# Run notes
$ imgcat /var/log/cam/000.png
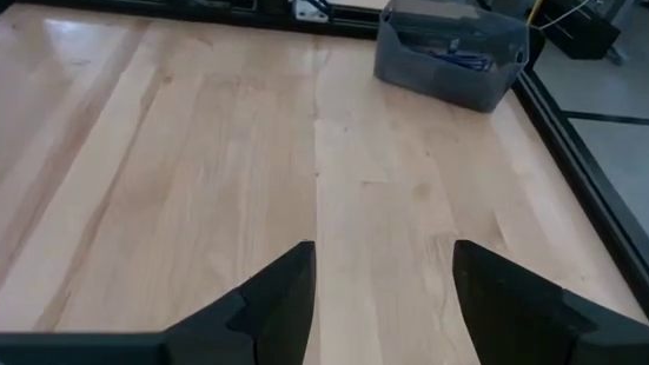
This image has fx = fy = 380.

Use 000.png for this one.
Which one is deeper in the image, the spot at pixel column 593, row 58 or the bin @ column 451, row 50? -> the spot at pixel column 593, row 58
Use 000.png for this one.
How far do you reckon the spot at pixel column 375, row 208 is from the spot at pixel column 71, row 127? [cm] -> 31.7 cm
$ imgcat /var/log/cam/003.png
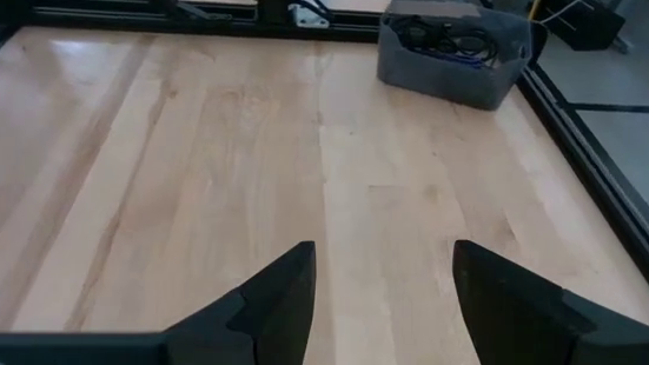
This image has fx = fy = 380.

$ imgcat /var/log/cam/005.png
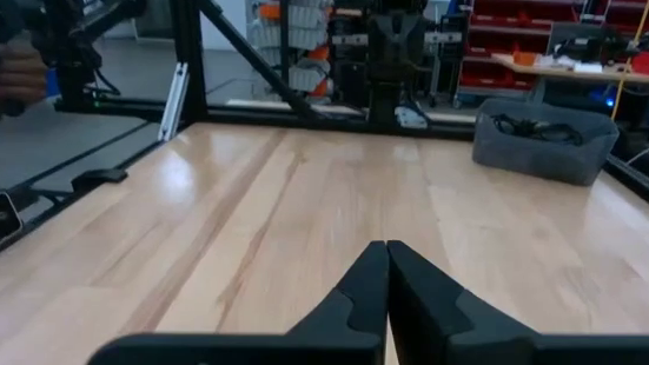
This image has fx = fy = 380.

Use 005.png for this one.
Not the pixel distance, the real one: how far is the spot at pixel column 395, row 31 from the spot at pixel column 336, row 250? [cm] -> 29.2 cm
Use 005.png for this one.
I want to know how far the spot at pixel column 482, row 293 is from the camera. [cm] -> 31.5 cm
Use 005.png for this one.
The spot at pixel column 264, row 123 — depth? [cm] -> 71.7 cm
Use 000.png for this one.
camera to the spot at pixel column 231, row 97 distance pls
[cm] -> 46.0 cm
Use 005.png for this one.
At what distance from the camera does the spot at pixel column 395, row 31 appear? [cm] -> 48.0 cm
